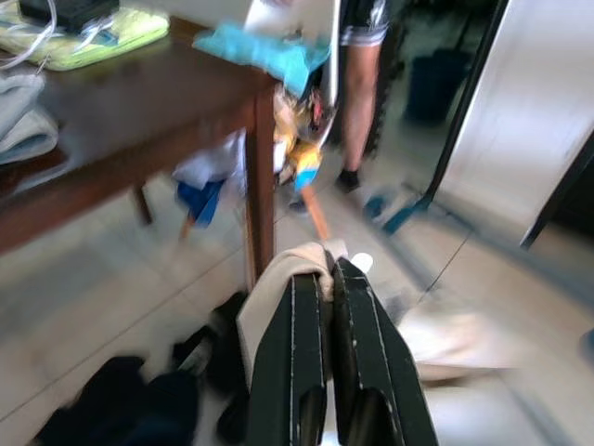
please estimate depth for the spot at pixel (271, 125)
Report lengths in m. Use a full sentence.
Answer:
The scene depth at the spot at pixel (271, 125) is 0.720 meters.
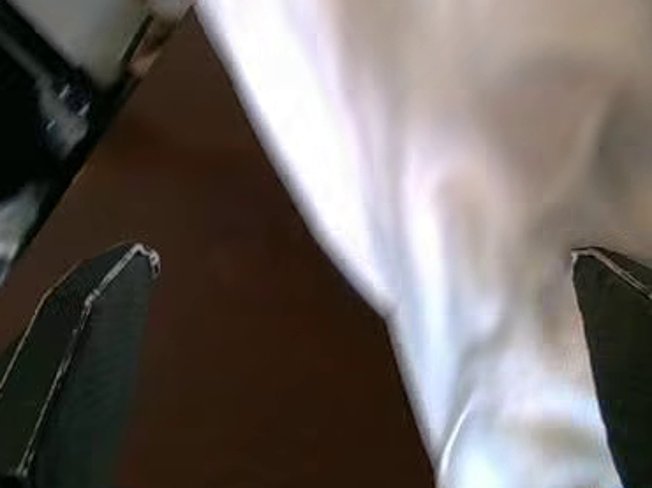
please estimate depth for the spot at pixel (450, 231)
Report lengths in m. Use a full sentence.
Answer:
The scene depth at the spot at pixel (450, 231) is 0.142 meters.
